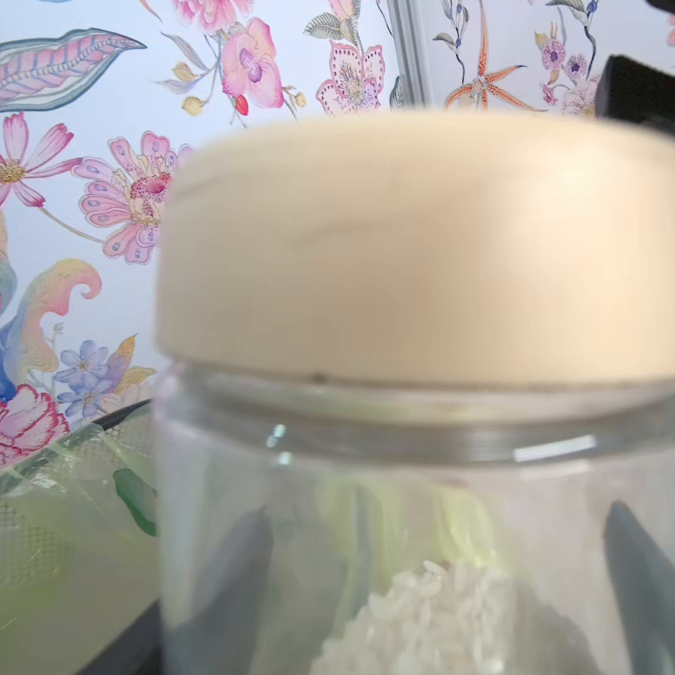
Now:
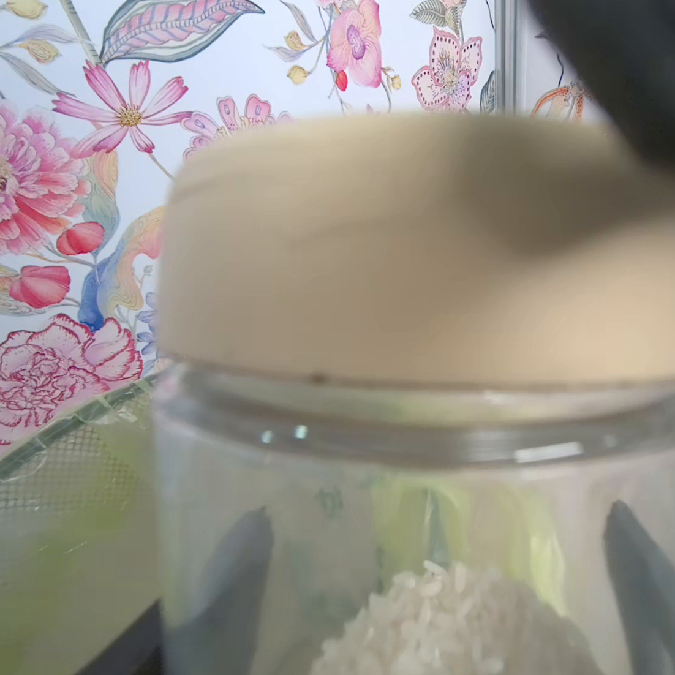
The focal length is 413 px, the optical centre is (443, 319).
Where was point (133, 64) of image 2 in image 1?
[6, 117]
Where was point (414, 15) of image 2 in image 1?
[308, 31]
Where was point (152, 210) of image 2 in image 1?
[53, 265]
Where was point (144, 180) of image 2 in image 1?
[39, 236]
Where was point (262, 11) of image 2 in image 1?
[143, 46]
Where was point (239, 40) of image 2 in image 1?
[122, 78]
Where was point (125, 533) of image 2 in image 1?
[60, 600]
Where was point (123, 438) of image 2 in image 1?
[43, 505]
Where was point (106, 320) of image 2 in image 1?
[18, 387]
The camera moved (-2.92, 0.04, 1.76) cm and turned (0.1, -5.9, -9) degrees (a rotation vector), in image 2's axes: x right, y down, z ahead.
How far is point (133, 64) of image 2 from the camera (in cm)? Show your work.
Match in image 1: (6, 117)
Lens distortion: small, but non-square pixels can throw off triangulation
Depth by eye ≈ 38.6 cm
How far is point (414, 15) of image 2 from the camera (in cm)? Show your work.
Match in image 1: (308, 31)
Lens distortion: small, but non-square pixels can throw off triangulation
Depth by eye ≈ 58.9 cm
